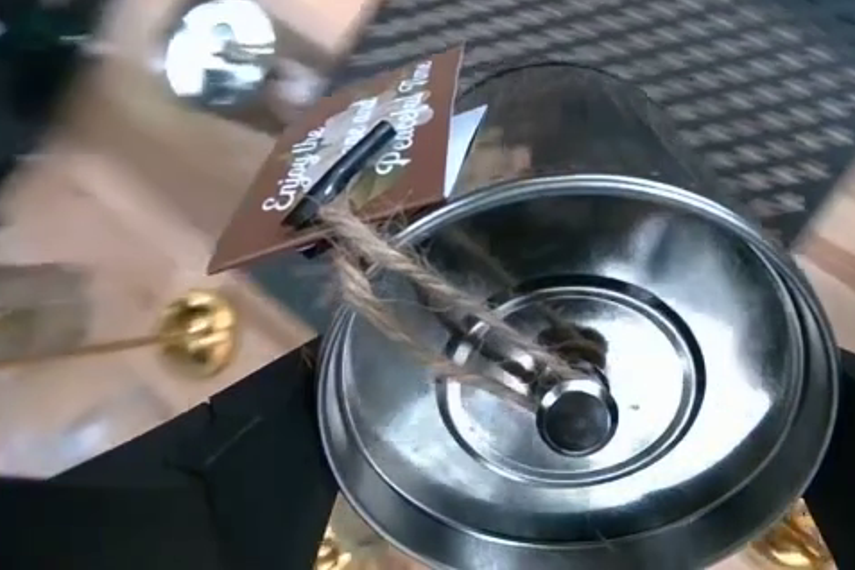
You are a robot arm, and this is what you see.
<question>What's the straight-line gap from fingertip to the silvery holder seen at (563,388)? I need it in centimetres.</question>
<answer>3.0 centimetres.</answer>
